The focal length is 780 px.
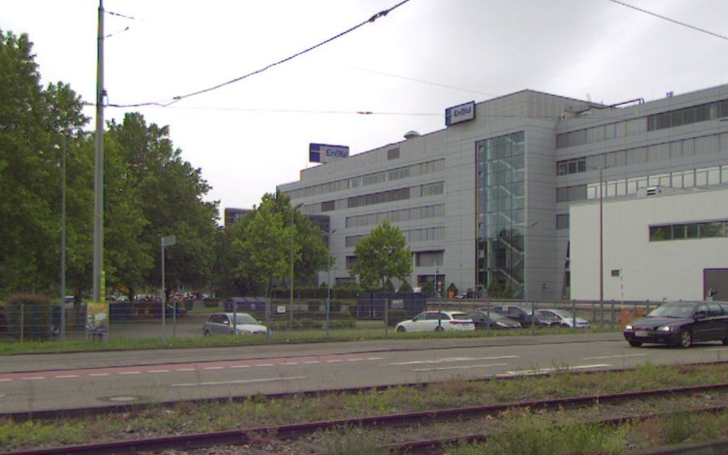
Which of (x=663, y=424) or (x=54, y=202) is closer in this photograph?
(x=663, y=424)

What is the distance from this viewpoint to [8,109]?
114 feet

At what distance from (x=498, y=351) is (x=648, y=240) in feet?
190

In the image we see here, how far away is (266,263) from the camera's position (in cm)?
6967

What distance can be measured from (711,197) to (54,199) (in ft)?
179

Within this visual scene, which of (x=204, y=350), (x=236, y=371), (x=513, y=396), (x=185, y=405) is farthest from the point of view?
(x=204, y=350)

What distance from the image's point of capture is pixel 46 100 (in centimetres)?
4255

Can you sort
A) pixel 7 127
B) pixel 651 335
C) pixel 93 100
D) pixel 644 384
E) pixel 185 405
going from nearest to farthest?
pixel 185 405
pixel 644 384
pixel 93 100
pixel 651 335
pixel 7 127

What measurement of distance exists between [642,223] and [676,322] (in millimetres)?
52231

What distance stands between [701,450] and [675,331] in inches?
751

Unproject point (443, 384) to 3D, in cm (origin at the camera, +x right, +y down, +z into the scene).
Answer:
(123, 241, 1254)

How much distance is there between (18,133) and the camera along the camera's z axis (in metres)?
34.9

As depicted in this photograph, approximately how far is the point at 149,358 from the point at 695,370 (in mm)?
12070

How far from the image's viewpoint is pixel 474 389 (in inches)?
498

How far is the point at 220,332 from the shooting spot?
2425 centimetres

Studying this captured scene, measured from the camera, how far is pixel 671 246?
240 ft

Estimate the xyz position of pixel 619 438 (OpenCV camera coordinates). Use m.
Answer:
(2.55, 2.07, 8.15)

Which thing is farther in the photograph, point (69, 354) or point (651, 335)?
point (651, 335)

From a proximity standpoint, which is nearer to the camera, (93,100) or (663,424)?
(663,424)

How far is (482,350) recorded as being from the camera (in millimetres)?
21578

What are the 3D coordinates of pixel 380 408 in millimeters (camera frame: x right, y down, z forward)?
(194, 2365, 10540)

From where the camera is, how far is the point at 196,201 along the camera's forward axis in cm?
7153

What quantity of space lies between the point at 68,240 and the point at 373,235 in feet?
148
